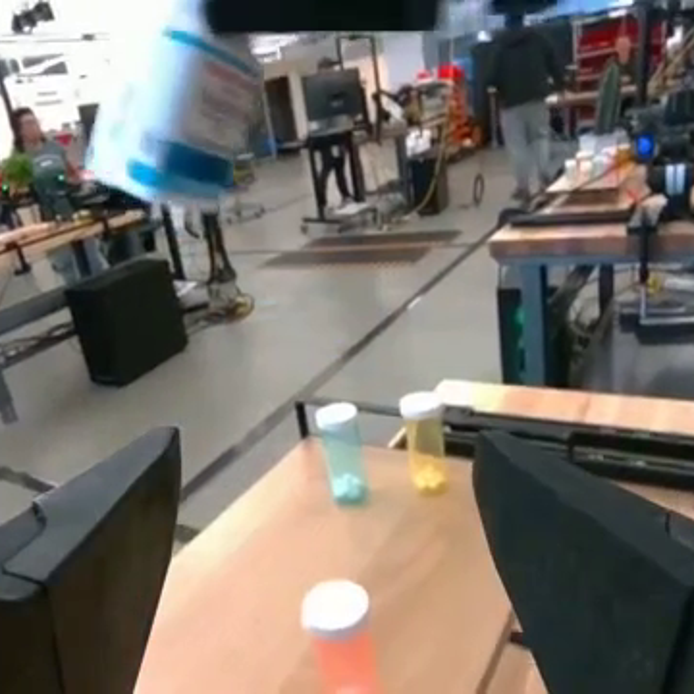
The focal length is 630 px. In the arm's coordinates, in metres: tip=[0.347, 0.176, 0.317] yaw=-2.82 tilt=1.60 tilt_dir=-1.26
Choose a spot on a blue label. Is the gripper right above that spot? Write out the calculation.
Blue label: at (176, 106)
Where the gripper would land: below the picture
Error right in the picture ≈ -0.033 m
Error up in the picture ≈ 0.120 m
Picture right, in the arm's axes = (cos(yaw), sin(yaw)) = (cos(-2.82), sin(-2.82)) = (-0.949, -0.316)
Picture up, in the arm's axes = (-sin(yaw), cos(yaw)) = (0.316, -0.949)
Move = error right × picture right + error up × picture up = -0.033 × (-0.949, -0.316) + 0.120 × (0.316, -0.949) = (0.069, -0.103) m
New position = tip + move = (0.347, 0.176) + (0.069, -0.103) = (0.416, 0.073) m
Distance to move = √(0.069² + (-0.103)²) = 0.124 m
Lined up (within 0.02 m)? 0.124 ≥ 0.02, so no
